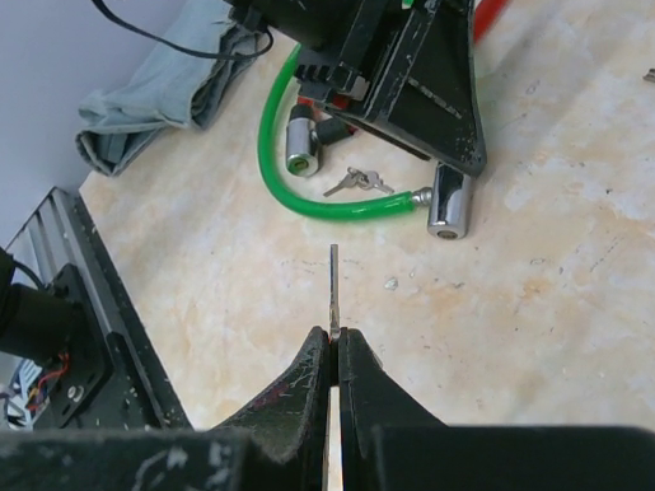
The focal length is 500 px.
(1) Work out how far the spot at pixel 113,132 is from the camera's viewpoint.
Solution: 60.4 centimetres.
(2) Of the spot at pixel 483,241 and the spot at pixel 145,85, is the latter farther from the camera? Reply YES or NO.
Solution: YES.
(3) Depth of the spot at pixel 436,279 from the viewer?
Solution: 27.9 centimetres.
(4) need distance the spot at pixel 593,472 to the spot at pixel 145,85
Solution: 62.4 centimetres.
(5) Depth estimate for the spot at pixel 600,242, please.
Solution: 23.2 centimetres.
